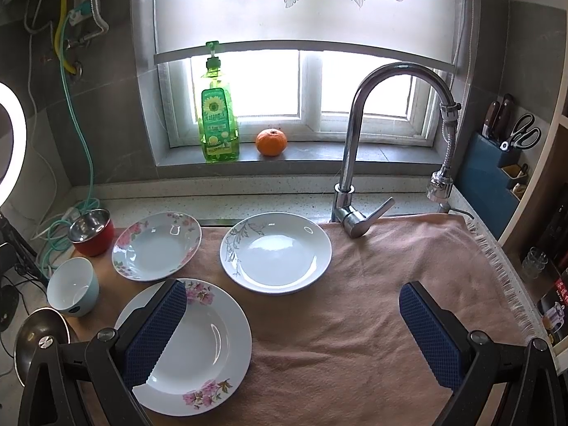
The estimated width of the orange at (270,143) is 7.7 centimeters.
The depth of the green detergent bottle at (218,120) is 51.6 centimeters.
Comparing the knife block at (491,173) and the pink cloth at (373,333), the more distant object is the knife block.
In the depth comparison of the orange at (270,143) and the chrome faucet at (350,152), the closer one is the chrome faucet.
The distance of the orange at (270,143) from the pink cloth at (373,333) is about 45.3 centimeters.
